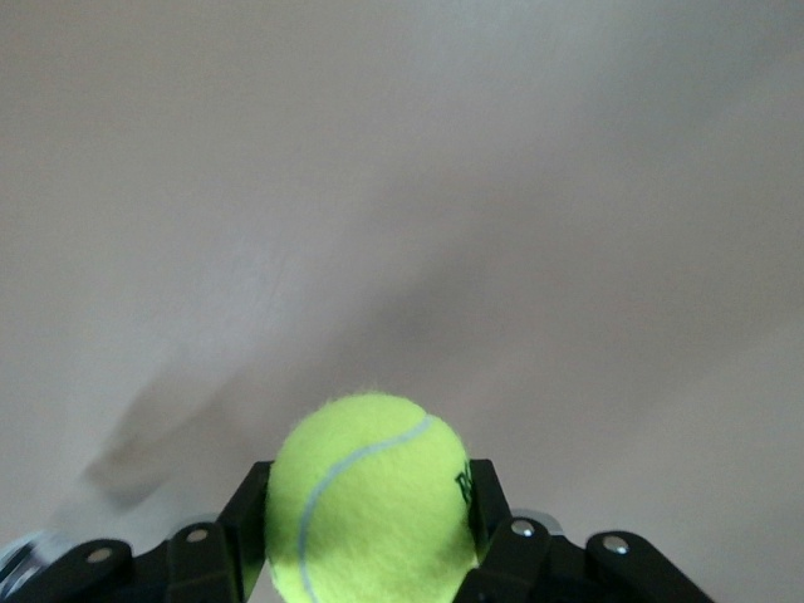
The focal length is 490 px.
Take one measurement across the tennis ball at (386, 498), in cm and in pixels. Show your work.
Physical size ≈ 5.6 cm
Endpoints: (266, 498), (470, 498)
Size in pixels = 470 - 266 = 204 px
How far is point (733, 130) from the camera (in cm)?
33.9
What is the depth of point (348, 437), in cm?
13.4
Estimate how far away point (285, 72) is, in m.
0.363
